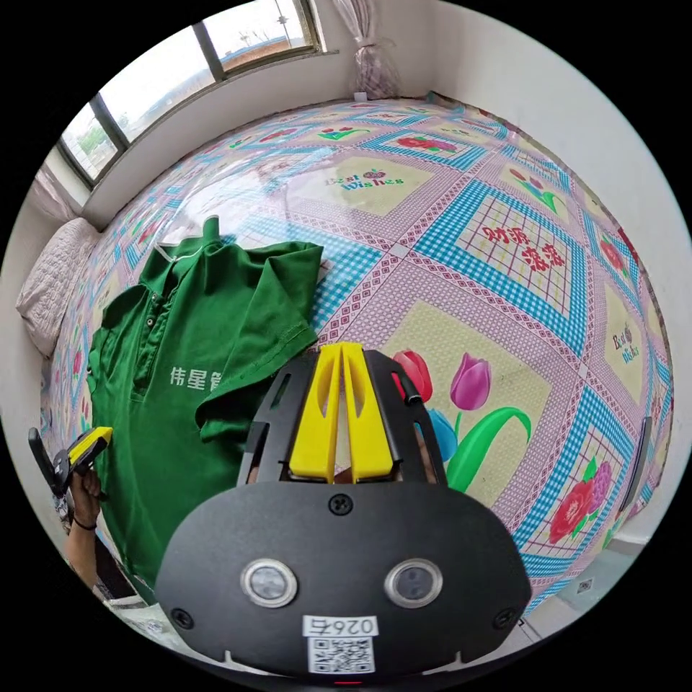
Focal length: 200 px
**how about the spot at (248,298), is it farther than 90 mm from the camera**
Yep.

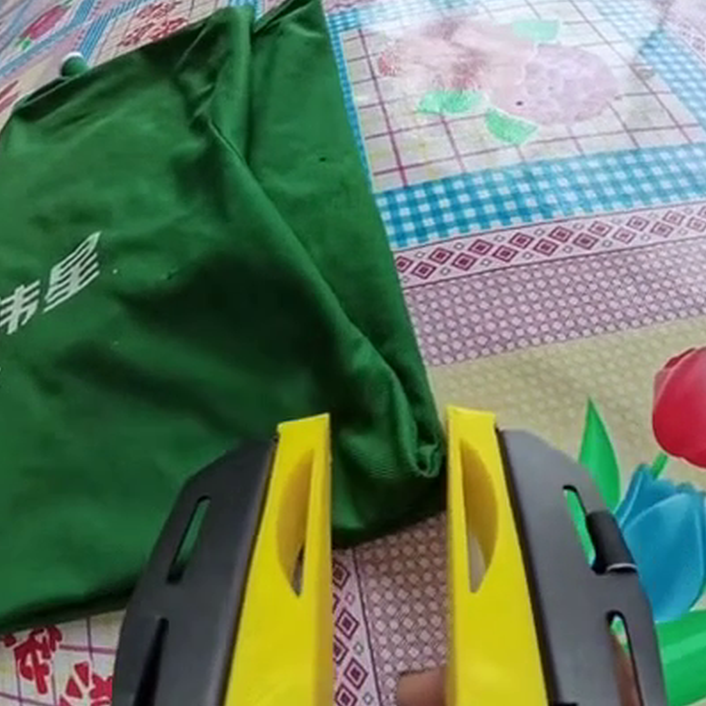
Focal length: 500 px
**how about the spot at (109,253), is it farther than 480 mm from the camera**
Nope.

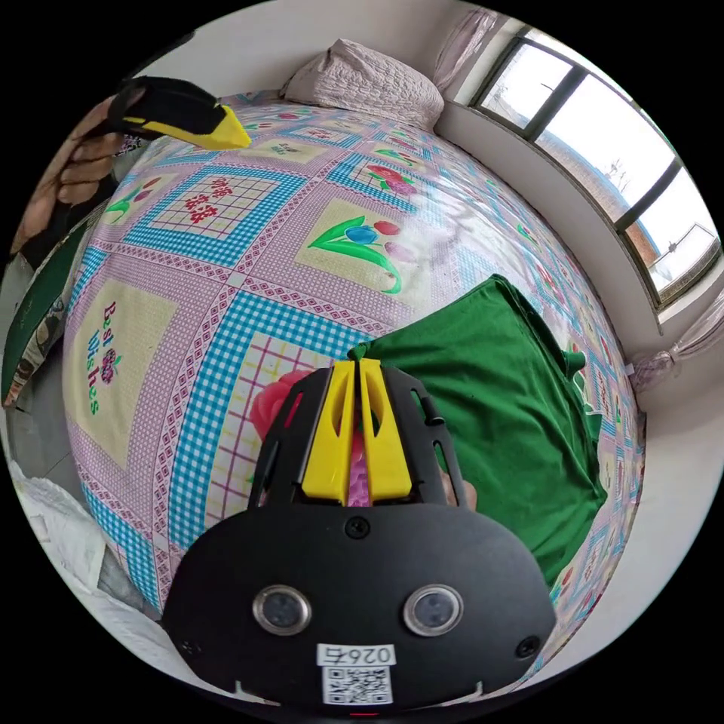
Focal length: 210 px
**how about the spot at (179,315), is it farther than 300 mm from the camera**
Nope.

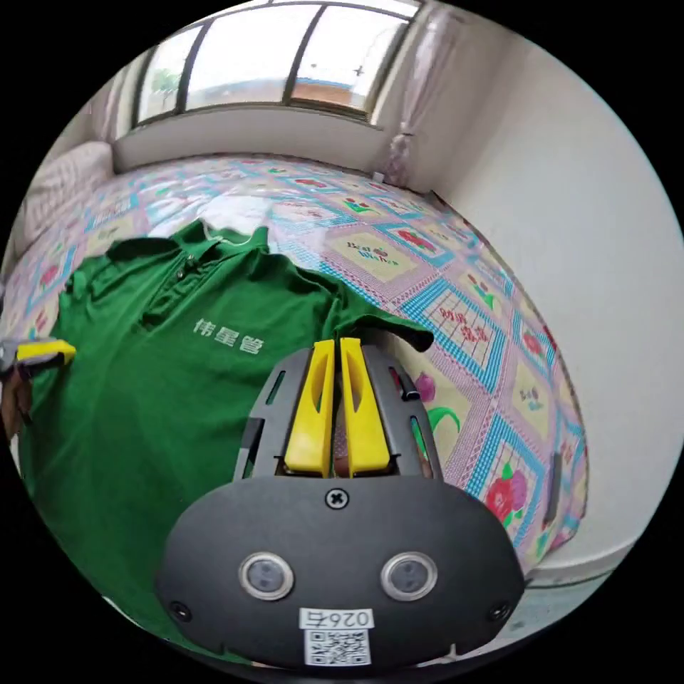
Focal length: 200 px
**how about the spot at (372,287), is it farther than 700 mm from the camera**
Nope.

